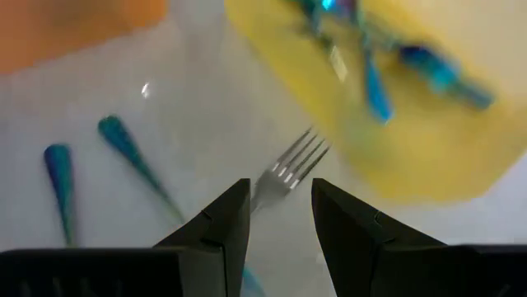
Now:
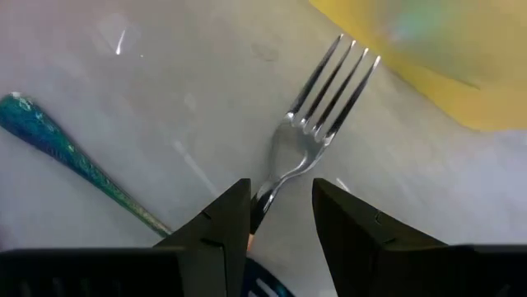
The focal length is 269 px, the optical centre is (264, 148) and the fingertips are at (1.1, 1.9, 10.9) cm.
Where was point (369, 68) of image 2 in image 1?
[326, 149]
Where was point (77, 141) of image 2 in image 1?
[141, 151]
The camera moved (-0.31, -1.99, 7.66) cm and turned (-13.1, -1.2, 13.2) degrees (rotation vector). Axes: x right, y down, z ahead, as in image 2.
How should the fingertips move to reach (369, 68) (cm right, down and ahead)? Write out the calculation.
Match in image 1: (326, 149)
Lens distortion: small
With the camera's turn undone = (326, 149) rotated by (13.1, 1.2, -13.2) degrees = (325, 71)
Shift in x = 325 - 369 = -44 px
Pixels from centre = 325 - 264 = 61 px
Depth = (focal length × move right - pixels from centre × move ahead) / shift = (269 × (-0.31) - 61 × 7.66) / (-44) = (-83.39 - 467.26) / (-44) = -550.65 / (-44) = 12.5 cm
Right of the camera = (x - centre x) × depth / focal length = (369 - 264) × 12.5 / 269 = 4.9 cm
Down from the camera = (y - centre y) × depth / focal length = (68 - 148) × 12.5 / 269 = -3.7 cm
Offset = (right, down, depth) - fingertips = (4.9, -3.7, 12.5) - (1.1, 1.9, 10.9) = (3.8, -5.6, 1.6) cm
If I closed now, would that point be between the fingertips? no
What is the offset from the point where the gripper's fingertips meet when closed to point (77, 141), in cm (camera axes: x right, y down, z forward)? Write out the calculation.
Match in image 1: (141, 151)
Lens distortion: small
With the camera's turn undone = (141, 151) rotated by (13.1, 1.2, -13.2) degrees = (143, 117)
Shift in x = 143 - 77 = 66 px
Pixels from centre = 143 - 264 = -121 px
Depth = (focal length × move right - pixels from centre × move ahead) / shift = (269 × (-0.31) - (-121) × 7.66) / 66 = (-83.39 - (-926.86)) / 66 = 843.47 / 66 = 12.8 cm
Right of the camera = (x - centre x) × depth / focal length = (77 - 264) × 12.8 / 269 = -8.9 cm
Down from the camera = (y - centre y) × depth / focal length = (141 - 148) × 12.8 / 269 = -0.3 cm
Offset = (right, down, depth) - fingertips = (-8.9, -0.3, 12.8) - (1.1, 1.9, 10.9) = (-10.0, -2.2, 1.9) cm
If I closed now, would that point be between the fingertips? no
